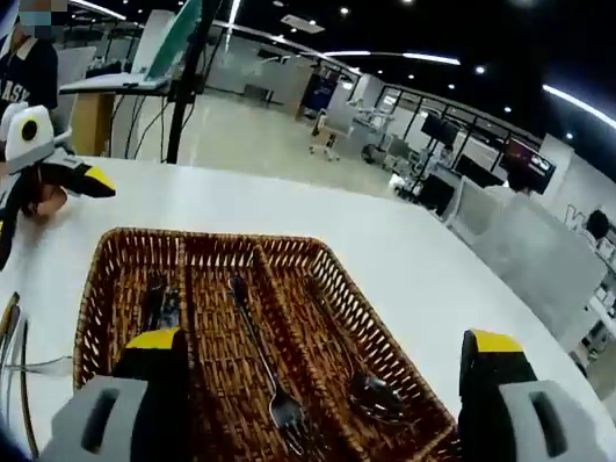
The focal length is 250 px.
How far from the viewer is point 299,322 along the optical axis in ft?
0.756

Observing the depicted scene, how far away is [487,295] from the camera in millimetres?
441

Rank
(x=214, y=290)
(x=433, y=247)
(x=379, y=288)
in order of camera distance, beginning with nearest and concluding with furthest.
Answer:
1. (x=214, y=290)
2. (x=379, y=288)
3. (x=433, y=247)

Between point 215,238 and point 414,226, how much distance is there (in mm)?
509

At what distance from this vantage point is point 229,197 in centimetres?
37.8

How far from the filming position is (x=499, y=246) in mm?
626

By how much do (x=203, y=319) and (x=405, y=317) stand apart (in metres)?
0.253

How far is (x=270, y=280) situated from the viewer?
0.231m

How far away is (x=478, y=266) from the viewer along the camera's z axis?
1.826ft

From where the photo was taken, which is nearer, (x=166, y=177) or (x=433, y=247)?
(x=166, y=177)

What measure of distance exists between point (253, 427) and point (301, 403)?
45 mm

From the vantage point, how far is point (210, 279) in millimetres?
235

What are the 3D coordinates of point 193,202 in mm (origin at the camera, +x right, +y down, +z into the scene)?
(-171, -41, 333)

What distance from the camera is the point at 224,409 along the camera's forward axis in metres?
0.140

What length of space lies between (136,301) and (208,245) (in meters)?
0.094

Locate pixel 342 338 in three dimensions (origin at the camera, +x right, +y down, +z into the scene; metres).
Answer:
(0.034, 0.107, 0.226)

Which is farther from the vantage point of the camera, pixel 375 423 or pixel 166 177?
pixel 166 177

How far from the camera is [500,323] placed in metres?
0.368

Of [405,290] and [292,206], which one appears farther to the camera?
[292,206]

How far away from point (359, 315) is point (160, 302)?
7.53 inches

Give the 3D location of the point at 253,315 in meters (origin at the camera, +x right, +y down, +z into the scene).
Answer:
(-0.053, 0.081, 0.222)

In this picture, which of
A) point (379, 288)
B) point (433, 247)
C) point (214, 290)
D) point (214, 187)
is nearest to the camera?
point (214, 290)

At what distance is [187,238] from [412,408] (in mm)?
260
